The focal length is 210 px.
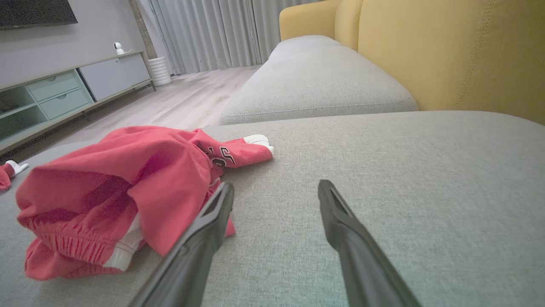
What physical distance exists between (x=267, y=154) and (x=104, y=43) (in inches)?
126.47

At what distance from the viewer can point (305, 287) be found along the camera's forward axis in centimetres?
14.3

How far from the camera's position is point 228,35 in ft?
10.636

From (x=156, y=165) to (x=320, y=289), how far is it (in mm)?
146

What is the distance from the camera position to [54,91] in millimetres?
1616

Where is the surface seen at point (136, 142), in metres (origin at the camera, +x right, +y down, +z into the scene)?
(-0.097, -0.020, 0.148)

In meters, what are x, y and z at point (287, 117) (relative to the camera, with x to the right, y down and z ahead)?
(0.038, -0.142, 0.563)

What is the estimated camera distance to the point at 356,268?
0.066 metres

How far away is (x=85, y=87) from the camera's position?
6.100 feet

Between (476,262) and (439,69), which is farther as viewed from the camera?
(439,69)

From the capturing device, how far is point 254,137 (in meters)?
0.289

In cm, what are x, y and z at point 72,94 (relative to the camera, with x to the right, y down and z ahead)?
(-174.2, -66.1, 174.8)

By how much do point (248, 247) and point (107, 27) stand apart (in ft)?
11.246

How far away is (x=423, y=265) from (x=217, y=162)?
0.198 metres

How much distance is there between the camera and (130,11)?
105.79 inches

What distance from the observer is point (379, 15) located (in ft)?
2.937

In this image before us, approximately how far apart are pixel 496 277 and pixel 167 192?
232 millimetres

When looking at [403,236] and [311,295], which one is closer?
[311,295]

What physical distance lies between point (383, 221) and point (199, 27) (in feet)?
13.192

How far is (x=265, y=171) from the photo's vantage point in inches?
9.76

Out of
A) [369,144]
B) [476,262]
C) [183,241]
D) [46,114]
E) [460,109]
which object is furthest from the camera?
[46,114]

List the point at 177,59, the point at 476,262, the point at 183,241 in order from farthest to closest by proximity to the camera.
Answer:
the point at 177,59 > the point at 476,262 > the point at 183,241

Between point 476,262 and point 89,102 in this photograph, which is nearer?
point 476,262
